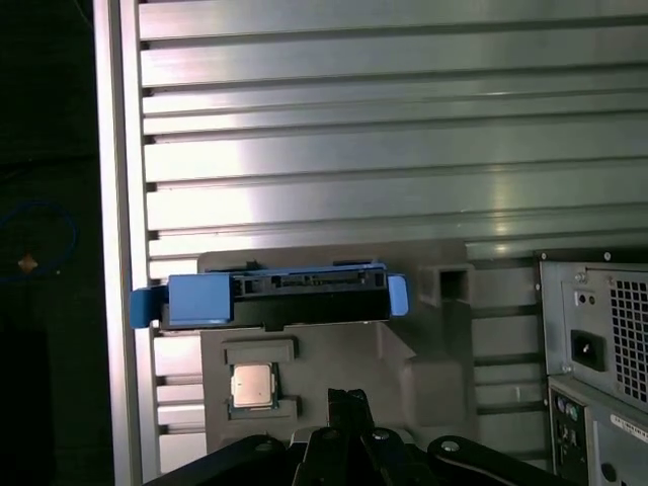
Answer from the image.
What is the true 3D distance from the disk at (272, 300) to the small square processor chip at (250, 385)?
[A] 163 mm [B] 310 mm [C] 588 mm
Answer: A
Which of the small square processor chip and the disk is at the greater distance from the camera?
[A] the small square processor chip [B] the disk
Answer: A
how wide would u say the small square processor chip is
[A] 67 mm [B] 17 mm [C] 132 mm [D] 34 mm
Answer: D
